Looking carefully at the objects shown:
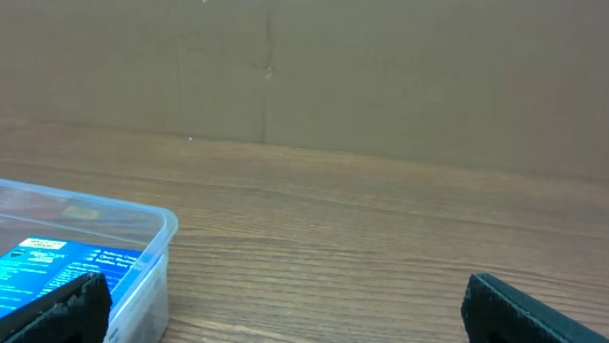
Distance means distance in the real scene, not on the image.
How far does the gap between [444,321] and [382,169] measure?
11.42 inches

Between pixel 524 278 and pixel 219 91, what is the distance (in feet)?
1.590

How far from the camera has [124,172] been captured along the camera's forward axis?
51.3 centimetres

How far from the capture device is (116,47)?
1.914 feet

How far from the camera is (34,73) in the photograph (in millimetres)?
616

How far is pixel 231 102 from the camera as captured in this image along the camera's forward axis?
2.008ft

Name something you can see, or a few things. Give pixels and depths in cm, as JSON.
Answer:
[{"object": "brown cardboard wall", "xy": [377, 46], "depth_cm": 55.5}]

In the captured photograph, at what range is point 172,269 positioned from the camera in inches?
14.14

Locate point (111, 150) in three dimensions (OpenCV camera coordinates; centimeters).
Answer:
(-30.7, -3.3, 57.2)

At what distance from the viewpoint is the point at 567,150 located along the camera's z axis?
1.979 feet

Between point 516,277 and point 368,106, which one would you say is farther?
point 368,106

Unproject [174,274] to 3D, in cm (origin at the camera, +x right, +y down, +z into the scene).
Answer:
(-12.5, 9.9, 35.2)

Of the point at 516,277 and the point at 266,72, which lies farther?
the point at 266,72

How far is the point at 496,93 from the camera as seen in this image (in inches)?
22.54

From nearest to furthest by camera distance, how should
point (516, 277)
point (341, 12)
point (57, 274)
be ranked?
1. point (57, 274)
2. point (516, 277)
3. point (341, 12)

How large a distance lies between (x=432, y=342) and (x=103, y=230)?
0.925ft

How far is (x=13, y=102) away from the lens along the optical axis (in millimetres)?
645

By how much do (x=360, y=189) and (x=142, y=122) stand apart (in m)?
0.399
